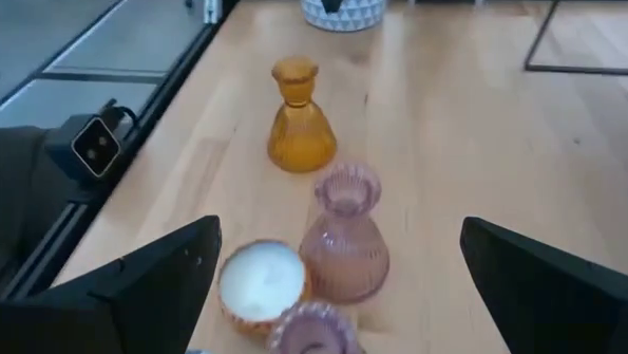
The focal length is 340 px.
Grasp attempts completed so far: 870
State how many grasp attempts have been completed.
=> 870 grasp attempts
Estimate depth: the spot @ (298, 118). (Unit: mm) Roughly is fine.
=> 306
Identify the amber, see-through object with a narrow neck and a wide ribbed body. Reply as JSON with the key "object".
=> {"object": "glass vase"}
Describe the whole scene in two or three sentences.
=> A pale wooden tabletop holds an amber ribbed glass vase, two purple-tinted ribbed glass pieces and a round container with a white top that looks like a candle. Two black gripper fingers reach in from the lower left and right. A dark frame runs along the left side of the table, with a small black device beside it, and part of a patterned white object shows at the top edge.
Is the spot at (378, 15) in excess of 270 mm from the lens? Return a boolean.
=> true
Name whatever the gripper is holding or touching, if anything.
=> Nothing; the gripper is open and empty.
